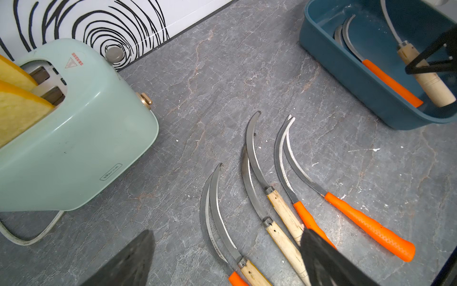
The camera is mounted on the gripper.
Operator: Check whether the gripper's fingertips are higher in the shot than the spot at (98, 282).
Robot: Yes.
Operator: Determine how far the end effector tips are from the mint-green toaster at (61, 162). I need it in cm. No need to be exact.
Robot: ~24 cm.
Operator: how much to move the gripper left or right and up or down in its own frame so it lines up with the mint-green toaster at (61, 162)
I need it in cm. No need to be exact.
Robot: 21 cm to the left and 2 cm down.
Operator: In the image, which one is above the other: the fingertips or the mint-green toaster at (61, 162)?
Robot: The mint-green toaster at (61, 162).
